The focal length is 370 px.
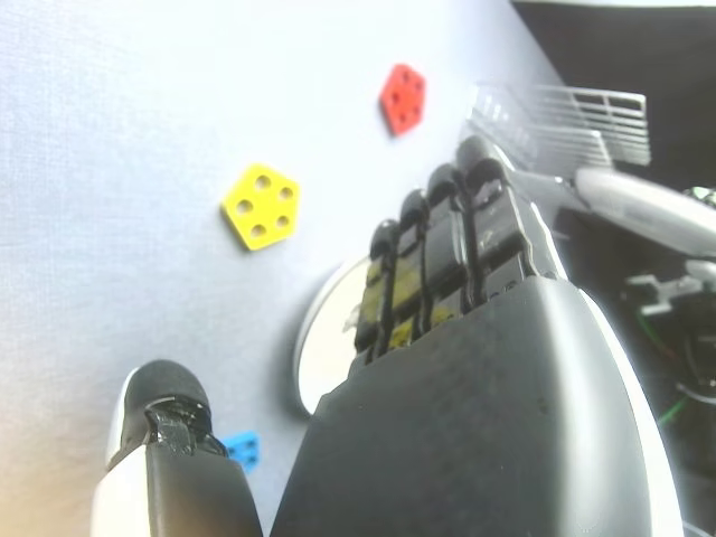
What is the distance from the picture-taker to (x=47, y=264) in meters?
0.167

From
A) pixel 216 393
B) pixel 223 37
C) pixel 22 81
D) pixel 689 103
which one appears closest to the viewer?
pixel 22 81

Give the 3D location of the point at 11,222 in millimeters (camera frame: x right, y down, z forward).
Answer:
(-158, -27, 152)

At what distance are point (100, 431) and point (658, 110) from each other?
735mm

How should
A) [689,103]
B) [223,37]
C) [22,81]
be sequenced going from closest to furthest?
[22,81] < [223,37] < [689,103]

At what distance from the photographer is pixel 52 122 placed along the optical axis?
153 millimetres

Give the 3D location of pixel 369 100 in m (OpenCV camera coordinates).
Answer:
(-0.010, -0.145, 0.288)

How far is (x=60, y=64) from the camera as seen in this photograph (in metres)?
0.149

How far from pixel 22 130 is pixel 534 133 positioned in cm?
57.2

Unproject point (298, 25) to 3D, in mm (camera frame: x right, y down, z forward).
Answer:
(-52, -160, 225)

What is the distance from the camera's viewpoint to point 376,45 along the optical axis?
0.277m

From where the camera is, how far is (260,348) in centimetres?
28.4

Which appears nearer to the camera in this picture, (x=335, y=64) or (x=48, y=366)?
(x=48, y=366)

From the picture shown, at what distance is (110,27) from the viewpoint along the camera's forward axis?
15.8 cm

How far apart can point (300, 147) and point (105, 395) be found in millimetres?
192

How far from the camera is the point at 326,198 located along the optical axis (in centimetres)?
28.6

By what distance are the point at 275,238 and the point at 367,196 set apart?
10.4cm

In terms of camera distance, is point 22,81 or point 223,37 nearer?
point 22,81

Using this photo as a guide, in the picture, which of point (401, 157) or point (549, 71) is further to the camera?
point (549, 71)

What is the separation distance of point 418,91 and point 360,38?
0.244ft

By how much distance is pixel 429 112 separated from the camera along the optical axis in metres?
0.351

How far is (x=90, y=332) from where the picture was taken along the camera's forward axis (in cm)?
18.9

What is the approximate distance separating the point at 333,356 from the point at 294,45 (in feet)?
0.829
